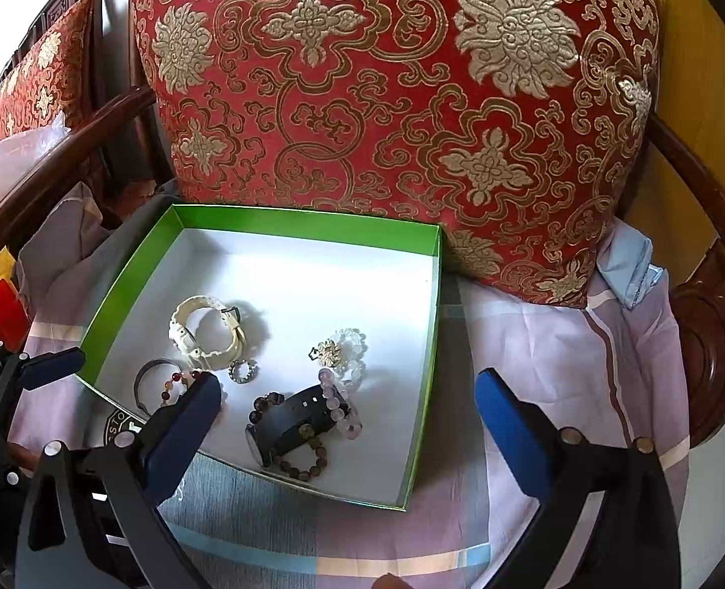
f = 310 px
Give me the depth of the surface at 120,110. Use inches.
About 9.1 in from the camera.
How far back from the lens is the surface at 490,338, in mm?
It's 253 mm away.
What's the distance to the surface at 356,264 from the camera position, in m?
Somewhere near 0.291 m.
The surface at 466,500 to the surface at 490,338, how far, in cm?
Around 13.8 cm, point to point.
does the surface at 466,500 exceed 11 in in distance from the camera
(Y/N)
N
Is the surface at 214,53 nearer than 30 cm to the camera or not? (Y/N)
Y
